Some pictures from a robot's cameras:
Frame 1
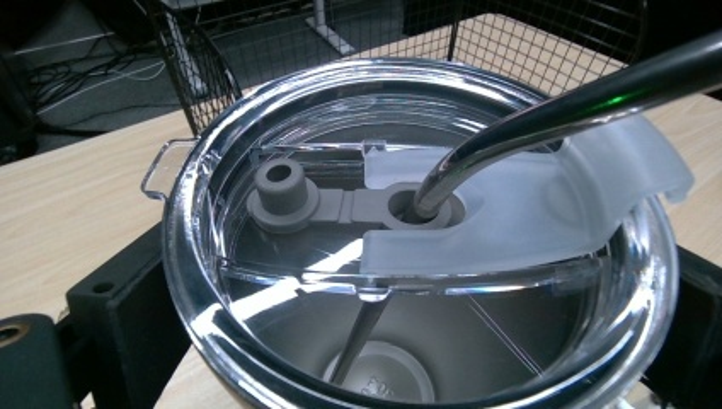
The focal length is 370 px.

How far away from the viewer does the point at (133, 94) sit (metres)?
It's roughly 1.65 m from the lens.

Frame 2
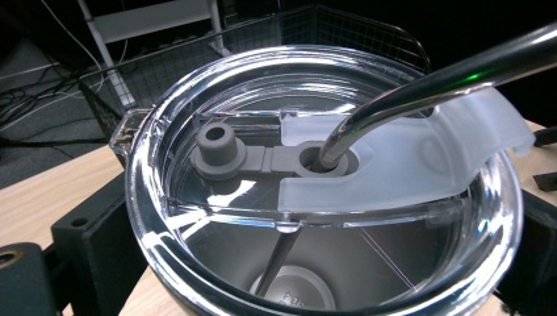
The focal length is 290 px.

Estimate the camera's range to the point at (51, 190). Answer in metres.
Roughly 0.38 m.

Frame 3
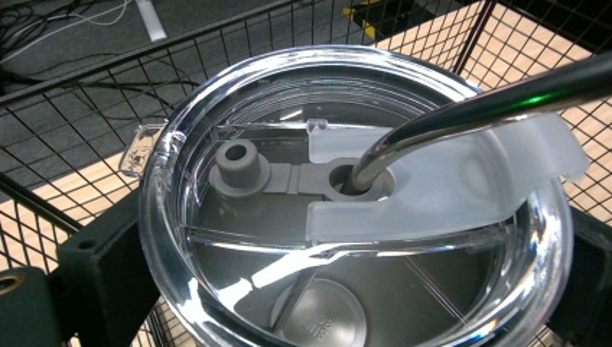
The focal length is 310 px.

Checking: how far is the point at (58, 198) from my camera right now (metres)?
It's roughly 0.27 m from the lens.

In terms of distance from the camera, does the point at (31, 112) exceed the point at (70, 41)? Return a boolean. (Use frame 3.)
False

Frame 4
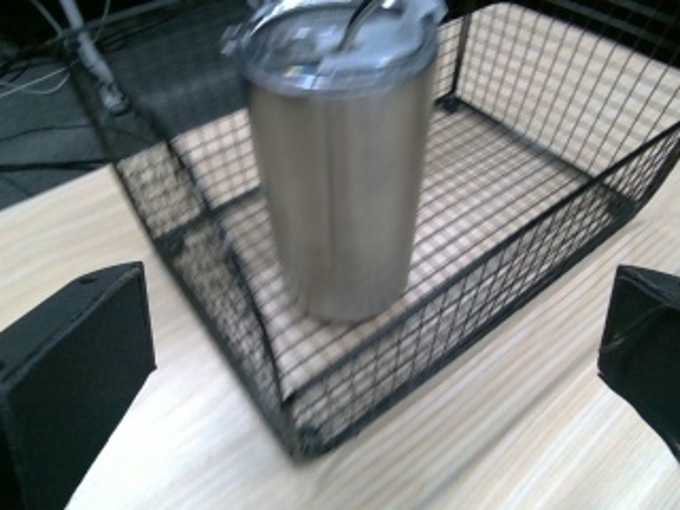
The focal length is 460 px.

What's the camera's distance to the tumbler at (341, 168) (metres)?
About 0.20 m.

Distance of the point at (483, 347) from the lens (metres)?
Close to 0.29 m.

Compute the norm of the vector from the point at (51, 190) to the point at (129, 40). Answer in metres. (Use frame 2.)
1.99 m or so.

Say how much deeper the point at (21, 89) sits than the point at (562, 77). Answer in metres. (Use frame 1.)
The point at (21, 89) sits 0.99 m further back.

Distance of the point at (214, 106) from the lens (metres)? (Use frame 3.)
It's 0.11 m away.

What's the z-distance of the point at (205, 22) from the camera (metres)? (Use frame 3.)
I'd estimate 1.52 m.

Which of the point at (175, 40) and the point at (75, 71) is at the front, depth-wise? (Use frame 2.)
I'd say the point at (75, 71).

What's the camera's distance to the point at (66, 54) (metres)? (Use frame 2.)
About 1.79 m.

